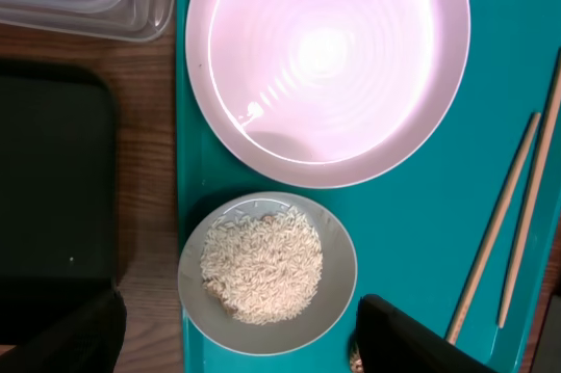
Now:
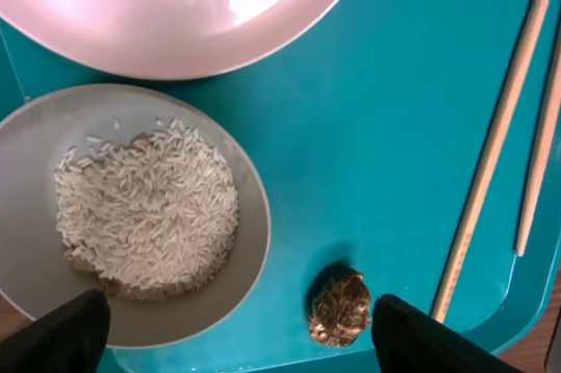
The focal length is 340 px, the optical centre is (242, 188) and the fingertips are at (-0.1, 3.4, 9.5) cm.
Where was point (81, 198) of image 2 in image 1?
[222, 248]
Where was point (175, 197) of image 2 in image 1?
[286, 256]
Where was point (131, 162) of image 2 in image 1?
[261, 229]
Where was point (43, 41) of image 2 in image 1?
[239, 156]
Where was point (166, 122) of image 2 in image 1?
[286, 207]
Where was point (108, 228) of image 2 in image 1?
[239, 270]
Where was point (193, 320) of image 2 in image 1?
[288, 340]
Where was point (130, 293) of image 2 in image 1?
[243, 317]
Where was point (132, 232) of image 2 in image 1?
[255, 275]
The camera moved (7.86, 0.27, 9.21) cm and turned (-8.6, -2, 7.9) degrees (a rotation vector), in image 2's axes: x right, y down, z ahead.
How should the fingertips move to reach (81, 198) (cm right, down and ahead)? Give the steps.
In image 1: (222, 248)
Lens distortion: small
Without the rotation = (222, 248) rotated by (8.6, 2, -7.9) degrees = (239, 198)
Shift in x = 239 - 81 = 158 px
Pixels from centre = 239 - 242 = -3 px
Depth = (focal length × move right - pixels from centre × move ahead) / shift = (340 × 7.86 - (-3) × 9.21) / 158 = (2672.4 - (-27.63)) / 158 = 2700.03 / 158 = 17.1 cm
Right of the camera = (x - centre x) × depth / focal length = (81 - 242) × 17.1 / 340 = -8.1 cm
Down from the camera = (y - centre y) × depth / focal length = (198 - 188) × 17.1 / 340 = 0.5 cm
From the fingertips = (right, down, depth) - fingertips = (-8.1, 0.5, 17.1) - (-0.1, 3.4, 9.5) = (-8.0, -2.9, 7.6) cm
Between the fingers? no
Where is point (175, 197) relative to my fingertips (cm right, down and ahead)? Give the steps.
In image 1: (286, 256)
Lens distortion: small
Without the rotation = (286, 256) rotated by (8.6, 2, -7.9) degrees = (303, 197)
Shift in x = 303 - 175 = 128 px
Pixels from centre = 303 - 242 = 61 px
Depth = (focal length × move right - pixels from centre × move ahead) / shift = (340 × 7.86 - 61 × 9.21) / 128 = (2672.4 - 561.81) / 128 = 2110.59 / 128 = 16.5 cm
Right of the camera = (x - centre x) × depth / focal length = (175 - 242) × 16.5 / 340 = -3.3 cm
Down from the camera = (y - centre y) × depth / focal length = (197 - 188) × 16.5 / 340 = 0.4 cm
From the fingertips = (right, down, depth) - fingertips = (-3.3, 0.4, 16.5) - (-0.1, 3.4, 9.5) = (-3.2, -3.0, 7.0) cm
Between the fingers? no
